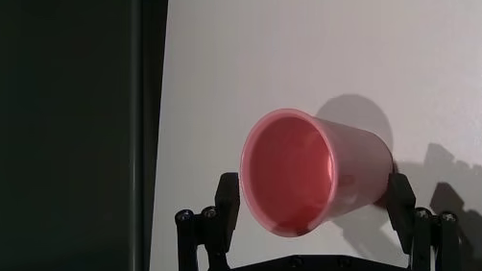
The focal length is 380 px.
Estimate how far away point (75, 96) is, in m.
0.787
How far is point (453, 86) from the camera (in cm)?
22.6
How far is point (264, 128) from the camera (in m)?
0.212
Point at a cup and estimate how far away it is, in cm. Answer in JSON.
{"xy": [310, 169], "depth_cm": 24.4}
